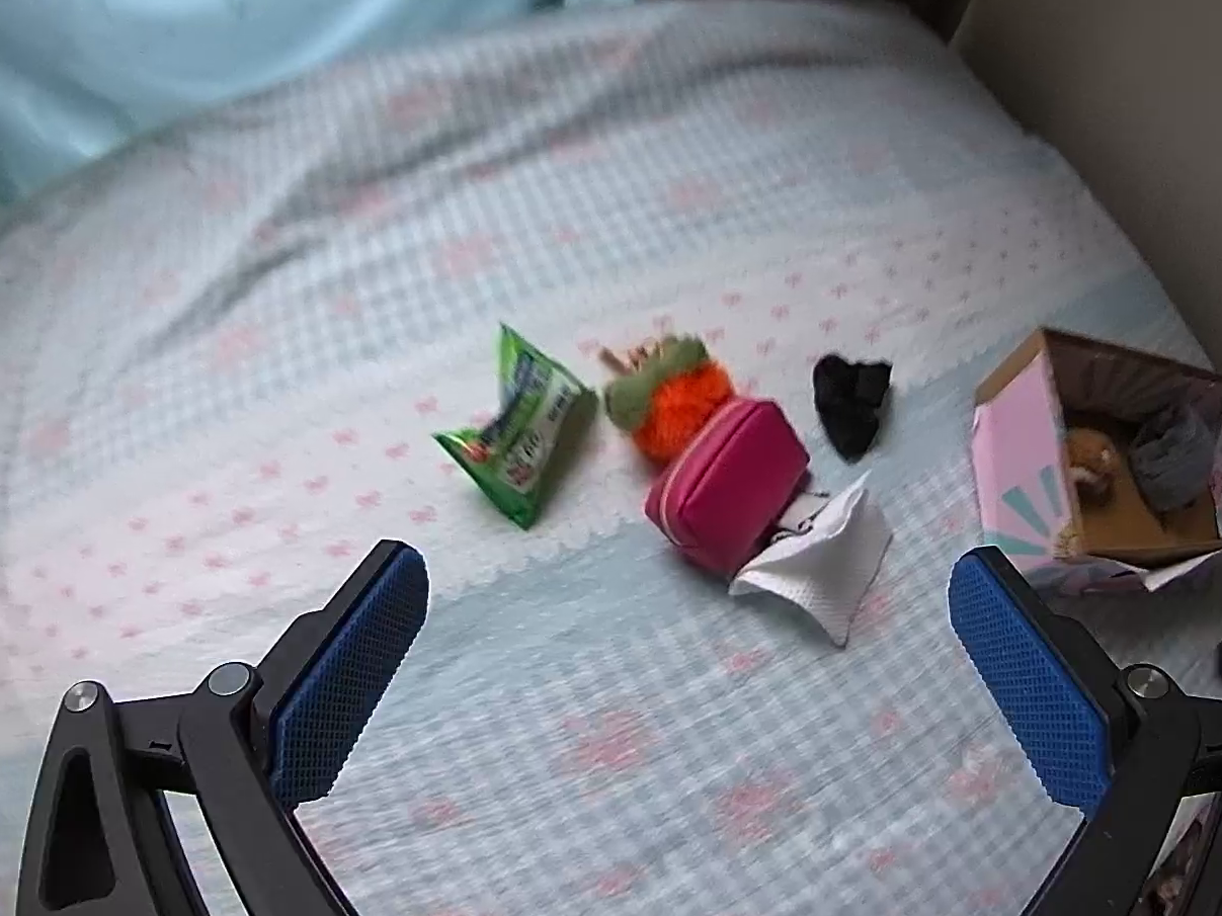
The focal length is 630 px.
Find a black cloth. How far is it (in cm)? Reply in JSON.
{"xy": [851, 401], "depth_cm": 43.9}
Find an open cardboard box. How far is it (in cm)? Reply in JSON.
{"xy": [1024, 477], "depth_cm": 39.9}
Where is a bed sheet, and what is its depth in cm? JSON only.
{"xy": [590, 765], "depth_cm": 30.7}
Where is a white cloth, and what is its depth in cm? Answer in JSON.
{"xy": [816, 563], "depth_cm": 36.1}
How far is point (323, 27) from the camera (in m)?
0.652
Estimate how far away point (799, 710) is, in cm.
34.8
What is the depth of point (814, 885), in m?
0.285
